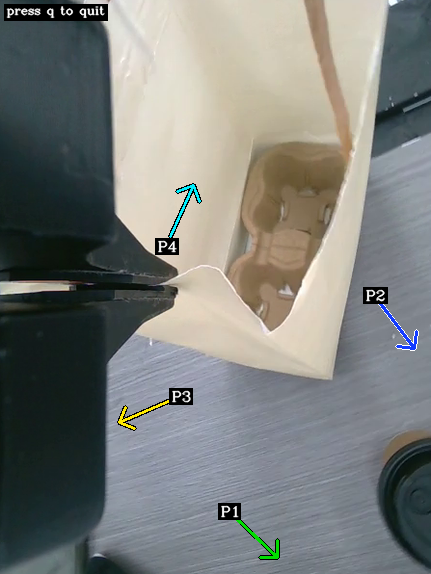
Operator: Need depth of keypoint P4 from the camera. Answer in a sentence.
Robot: I'd say 305 millimeters.
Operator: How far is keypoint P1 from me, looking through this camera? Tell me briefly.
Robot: 359 millimeters or so.
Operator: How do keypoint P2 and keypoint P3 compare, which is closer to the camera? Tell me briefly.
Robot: Looks like keypoint P2.
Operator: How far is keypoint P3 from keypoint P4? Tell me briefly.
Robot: 280 millimeters or so.
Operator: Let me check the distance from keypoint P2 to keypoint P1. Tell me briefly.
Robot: Just about 242 millimeters.
